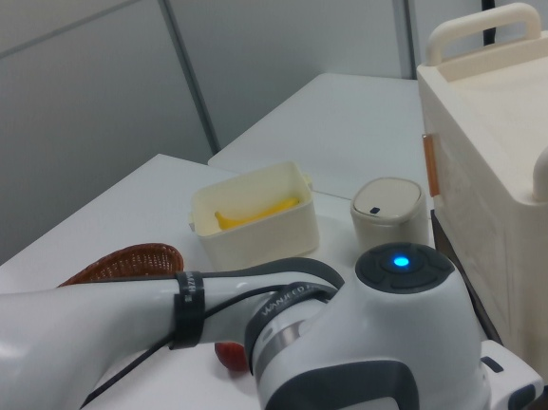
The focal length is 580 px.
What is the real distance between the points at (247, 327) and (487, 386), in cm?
20.1
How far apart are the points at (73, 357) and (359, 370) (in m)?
0.192
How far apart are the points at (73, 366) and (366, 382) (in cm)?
19.6
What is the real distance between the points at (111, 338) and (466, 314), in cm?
26.3
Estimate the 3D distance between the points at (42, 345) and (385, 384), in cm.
22.7
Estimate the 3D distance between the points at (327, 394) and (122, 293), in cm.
17.7
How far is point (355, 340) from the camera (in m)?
0.403
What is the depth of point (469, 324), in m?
0.417
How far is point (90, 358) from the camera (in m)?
0.401
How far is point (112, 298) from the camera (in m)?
0.439
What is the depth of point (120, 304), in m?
0.442
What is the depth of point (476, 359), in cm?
42.9
